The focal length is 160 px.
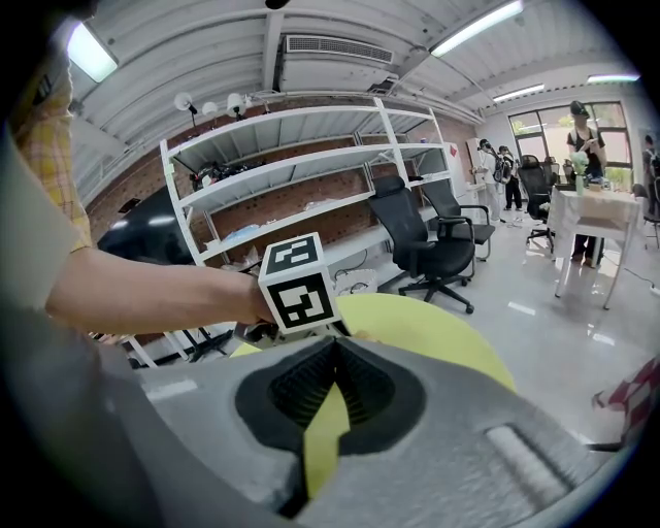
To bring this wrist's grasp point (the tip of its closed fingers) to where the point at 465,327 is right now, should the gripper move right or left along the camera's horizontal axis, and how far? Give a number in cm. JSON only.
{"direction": "right", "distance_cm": 26.1}

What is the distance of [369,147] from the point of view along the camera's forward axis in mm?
1276

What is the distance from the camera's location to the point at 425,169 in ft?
7.016

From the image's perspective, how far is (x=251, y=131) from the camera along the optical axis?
40.53 inches

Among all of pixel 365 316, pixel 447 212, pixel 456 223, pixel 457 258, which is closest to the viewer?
pixel 365 316

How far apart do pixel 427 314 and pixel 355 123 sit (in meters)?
2.095

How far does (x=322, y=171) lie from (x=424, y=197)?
1.828 m

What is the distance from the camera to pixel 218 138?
90.4 centimetres

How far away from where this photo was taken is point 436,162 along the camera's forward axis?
6.300 ft

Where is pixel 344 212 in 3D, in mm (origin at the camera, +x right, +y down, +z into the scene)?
(171, -632, 2043)

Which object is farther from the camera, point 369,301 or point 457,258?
point 457,258

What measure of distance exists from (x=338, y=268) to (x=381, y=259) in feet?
1.965

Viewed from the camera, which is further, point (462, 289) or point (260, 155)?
point (260, 155)

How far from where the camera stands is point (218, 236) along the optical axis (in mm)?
1461

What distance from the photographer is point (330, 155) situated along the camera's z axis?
45.67 inches

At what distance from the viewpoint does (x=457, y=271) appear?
2.847ft

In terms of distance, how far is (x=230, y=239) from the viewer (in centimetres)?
104.4

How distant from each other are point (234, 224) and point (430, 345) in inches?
76.08

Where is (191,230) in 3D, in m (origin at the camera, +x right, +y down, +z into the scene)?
(-1.564, -0.326, 1.366)

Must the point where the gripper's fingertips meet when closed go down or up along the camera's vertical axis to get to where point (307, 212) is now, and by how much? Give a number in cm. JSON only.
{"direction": "up", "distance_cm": 43.0}

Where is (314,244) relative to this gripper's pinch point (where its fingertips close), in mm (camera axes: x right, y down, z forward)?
(-12, -69, 57)

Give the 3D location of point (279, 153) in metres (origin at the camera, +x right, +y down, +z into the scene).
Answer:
(-0.618, -1.264, 1.583)

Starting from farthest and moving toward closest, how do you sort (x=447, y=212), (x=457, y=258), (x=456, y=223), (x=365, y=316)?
(x=447, y=212), (x=456, y=223), (x=457, y=258), (x=365, y=316)

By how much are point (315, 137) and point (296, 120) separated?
567 mm

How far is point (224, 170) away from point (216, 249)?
23.46 inches

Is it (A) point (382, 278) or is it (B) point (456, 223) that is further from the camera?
(A) point (382, 278)

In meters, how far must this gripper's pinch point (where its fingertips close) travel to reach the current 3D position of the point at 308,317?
0.047
